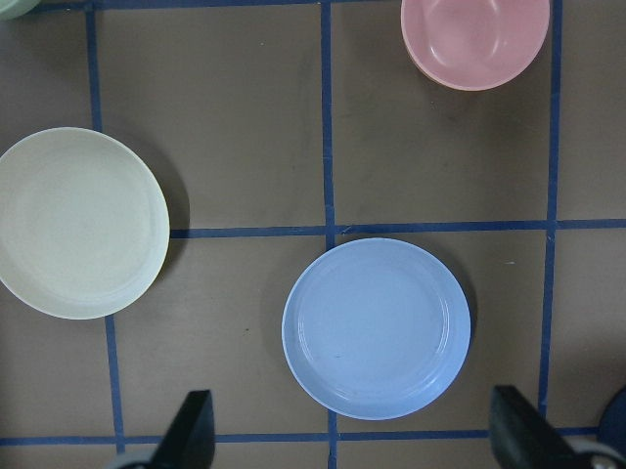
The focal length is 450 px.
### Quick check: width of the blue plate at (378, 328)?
0.202 metres.

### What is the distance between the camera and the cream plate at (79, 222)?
0.490 metres.

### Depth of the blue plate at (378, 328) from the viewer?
0.504 metres.

